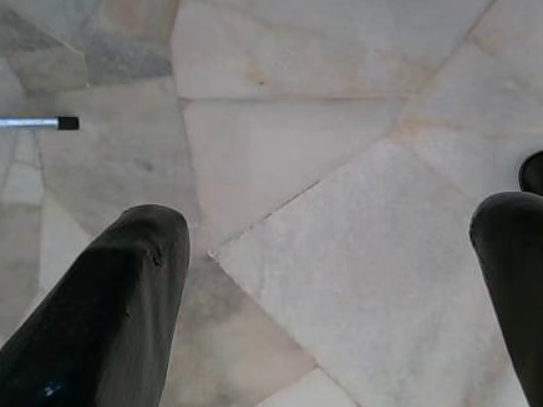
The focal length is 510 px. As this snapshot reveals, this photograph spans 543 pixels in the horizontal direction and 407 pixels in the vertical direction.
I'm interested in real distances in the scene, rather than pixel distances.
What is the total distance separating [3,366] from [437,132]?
0.61 metres

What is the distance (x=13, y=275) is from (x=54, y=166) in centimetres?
23.8

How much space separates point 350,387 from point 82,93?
61.6 centimetres

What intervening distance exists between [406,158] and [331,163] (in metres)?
0.10

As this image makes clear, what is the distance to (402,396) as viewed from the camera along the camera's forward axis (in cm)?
67.1

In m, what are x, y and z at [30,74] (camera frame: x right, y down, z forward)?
(-0.410, -0.221, 0.876)

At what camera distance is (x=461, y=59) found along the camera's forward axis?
594 millimetres

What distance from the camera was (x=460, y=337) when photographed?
631 millimetres

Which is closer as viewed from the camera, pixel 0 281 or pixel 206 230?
pixel 206 230

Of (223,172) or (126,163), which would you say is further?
(126,163)

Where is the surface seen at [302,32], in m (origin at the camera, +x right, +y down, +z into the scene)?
(0.042, -0.227, 0.666)

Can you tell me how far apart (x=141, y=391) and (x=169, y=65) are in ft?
2.40

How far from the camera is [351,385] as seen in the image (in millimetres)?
699

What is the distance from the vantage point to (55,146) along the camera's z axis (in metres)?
0.87

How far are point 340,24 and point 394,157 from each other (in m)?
0.19

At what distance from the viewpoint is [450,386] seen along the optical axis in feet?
2.11

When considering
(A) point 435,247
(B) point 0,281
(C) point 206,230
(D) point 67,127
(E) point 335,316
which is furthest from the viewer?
(B) point 0,281

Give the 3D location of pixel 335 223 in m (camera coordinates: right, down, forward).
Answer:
(0.088, 0.027, 0.679)

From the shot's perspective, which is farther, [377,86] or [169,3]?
[169,3]

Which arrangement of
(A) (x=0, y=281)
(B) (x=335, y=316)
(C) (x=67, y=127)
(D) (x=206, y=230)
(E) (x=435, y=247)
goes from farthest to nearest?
(A) (x=0, y=281) → (C) (x=67, y=127) → (D) (x=206, y=230) → (B) (x=335, y=316) → (E) (x=435, y=247)

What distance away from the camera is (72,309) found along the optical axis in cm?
6.4

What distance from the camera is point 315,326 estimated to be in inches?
27.93

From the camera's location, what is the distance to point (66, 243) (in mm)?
892
